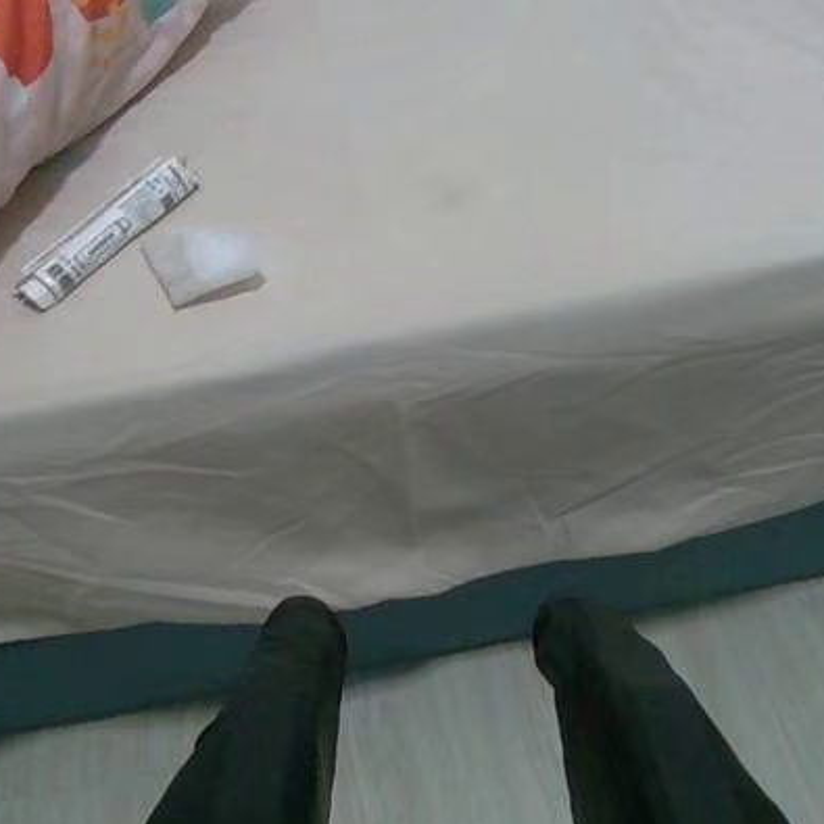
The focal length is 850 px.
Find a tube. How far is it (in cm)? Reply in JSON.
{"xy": [105, 232], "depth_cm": 54.4}
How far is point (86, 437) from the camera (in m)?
0.50
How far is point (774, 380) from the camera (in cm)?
53.1
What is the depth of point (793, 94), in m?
0.56
